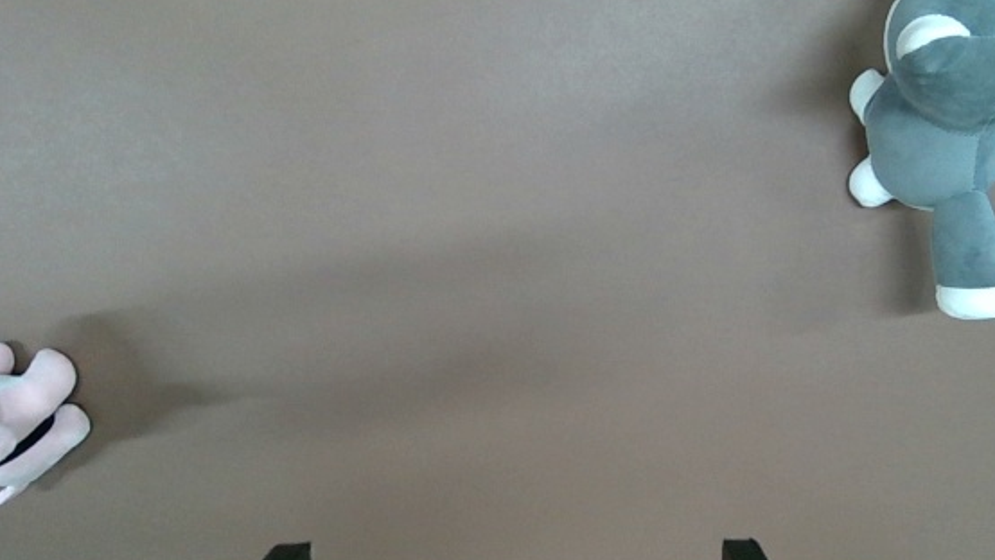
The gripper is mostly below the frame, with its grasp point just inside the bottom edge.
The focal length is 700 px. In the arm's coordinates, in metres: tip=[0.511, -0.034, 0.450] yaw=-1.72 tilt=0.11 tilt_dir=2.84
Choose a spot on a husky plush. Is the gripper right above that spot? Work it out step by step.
Husky plush: pixel (988, 22)
Where the gripper would land: (555, 252)
Error right in the image ≈ 0.268 m
Error up in the image ≈ 0.164 m
Image right, in the arm's axes = (cos(yaw), sin(yaw)) = (cos(-1.72), sin(-1.72)) = (-0.149, -0.989)
Image up, in the arm's axes = (-sin(yaw), cos(yaw)) = (0.989, -0.149)
Move = error right · image right + error up · image up = 0.268 · (-0.149, -0.989) + 0.164 · (0.989, -0.149) = (0.122, -0.289) m
Target = tip + move = (0.511, -0.034) + (0.122, -0.289) = (0.633, -0.323) m
Distance to move = √(0.122² + (-0.289)²) = 0.314 m
Lined up (within 0.02 m)? 0.314 ≥ 0.02, so no
